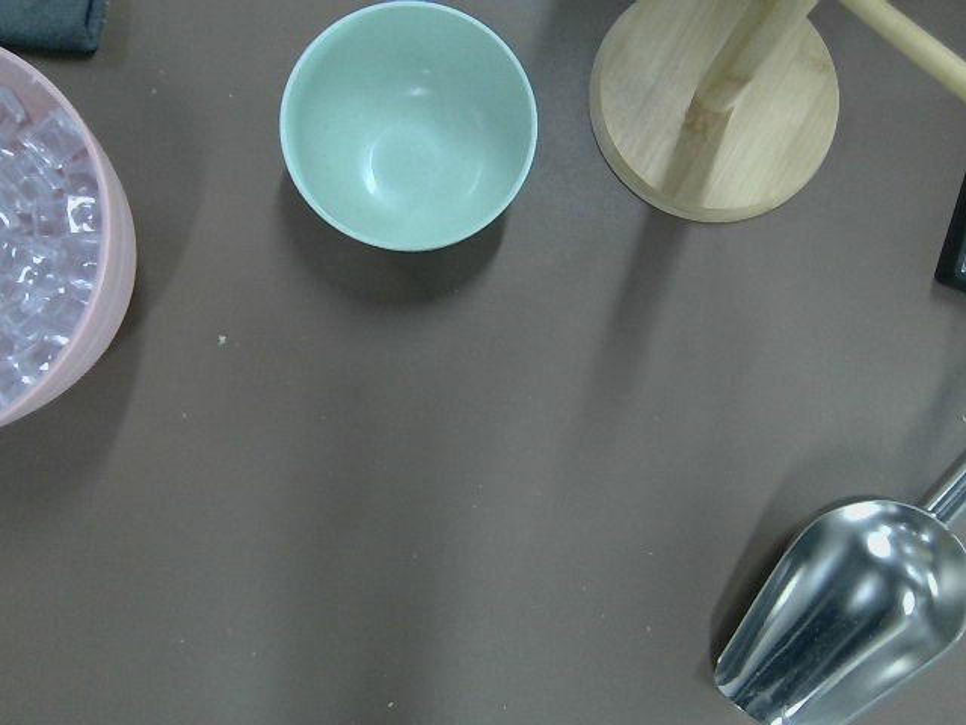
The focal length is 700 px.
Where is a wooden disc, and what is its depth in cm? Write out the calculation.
Location: (655, 53)
Opposite edges: (590, 111), (836, 111)
Apparent span = 836 - 590 = 246 px
Actual span: about 14.7 cm
Distance from the camera = focal length * actual span / apparent span = 700 * 14.7 / 246 = 41.8 cm
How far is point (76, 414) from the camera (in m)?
0.404
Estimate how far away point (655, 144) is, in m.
0.413
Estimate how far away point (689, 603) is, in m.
0.401
